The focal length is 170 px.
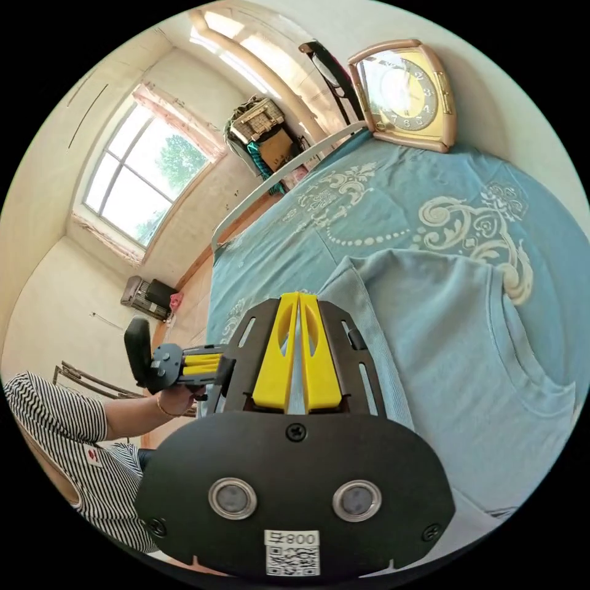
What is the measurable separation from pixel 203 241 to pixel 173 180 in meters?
1.44

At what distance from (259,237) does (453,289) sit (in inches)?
27.02

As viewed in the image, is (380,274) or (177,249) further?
(177,249)

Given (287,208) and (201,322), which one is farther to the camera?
(201,322)

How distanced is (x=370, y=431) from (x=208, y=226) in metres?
3.92

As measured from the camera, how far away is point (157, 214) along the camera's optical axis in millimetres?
2682

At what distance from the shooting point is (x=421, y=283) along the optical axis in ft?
0.81

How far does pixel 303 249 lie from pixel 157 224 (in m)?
4.19

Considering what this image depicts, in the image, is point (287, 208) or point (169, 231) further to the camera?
point (169, 231)

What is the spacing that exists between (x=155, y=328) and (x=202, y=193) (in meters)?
3.63

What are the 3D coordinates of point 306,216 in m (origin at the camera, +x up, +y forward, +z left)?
(0.297, 0.562, -0.029)

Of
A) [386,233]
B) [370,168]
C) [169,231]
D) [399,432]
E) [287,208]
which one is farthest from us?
[169,231]

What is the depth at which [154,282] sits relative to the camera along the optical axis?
11.167 feet

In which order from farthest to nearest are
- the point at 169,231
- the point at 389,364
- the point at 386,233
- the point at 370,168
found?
1. the point at 169,231
2. the point at 370,168
3. the point at 386,233
4. the point at 389,364

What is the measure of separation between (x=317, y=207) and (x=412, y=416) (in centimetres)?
62.0

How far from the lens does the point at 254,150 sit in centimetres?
173.7

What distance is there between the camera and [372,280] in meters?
0.30

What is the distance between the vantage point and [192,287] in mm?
3447

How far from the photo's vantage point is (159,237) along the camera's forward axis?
2861 millimetres

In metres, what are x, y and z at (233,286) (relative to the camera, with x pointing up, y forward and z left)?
(0.058, 0.634, 0.252)

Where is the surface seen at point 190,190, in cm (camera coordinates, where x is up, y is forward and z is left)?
(204.8, 243.9, 199.5)

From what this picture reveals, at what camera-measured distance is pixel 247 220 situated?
10.130ft

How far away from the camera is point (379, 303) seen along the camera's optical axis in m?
0.28
